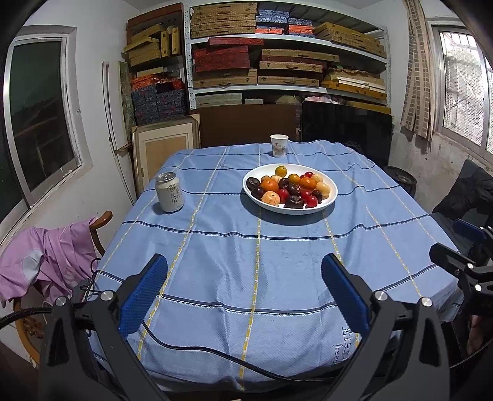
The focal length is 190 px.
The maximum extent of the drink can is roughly 104 mm.
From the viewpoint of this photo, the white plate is 457 mm away.
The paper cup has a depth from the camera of 725 mm.
